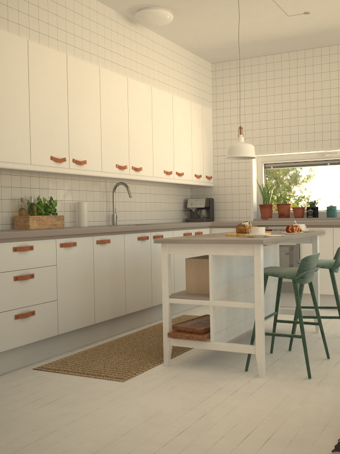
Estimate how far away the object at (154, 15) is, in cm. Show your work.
Endpoints: (135, 17), (173, 17)
Actual size ~ 35.7 cm
Apparent size = 173 - 135 = 38 px
Focal length ~ 520 px
Distance from the camera = focal length * actual size / apparent size = 520 * 35.7 / 38 = 488.5 cm
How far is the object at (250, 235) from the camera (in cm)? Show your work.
Endpoints: (225, 234), (270, 235)
Actual size ~ 32.3 cm
Apparent size = sqrt((270 - 225)**2 + (235 - 234)**2) = 45 px
Distance from the camera = focal length * actual size / apparent size = 520 * 32.3 / 45 = 373.2 cm
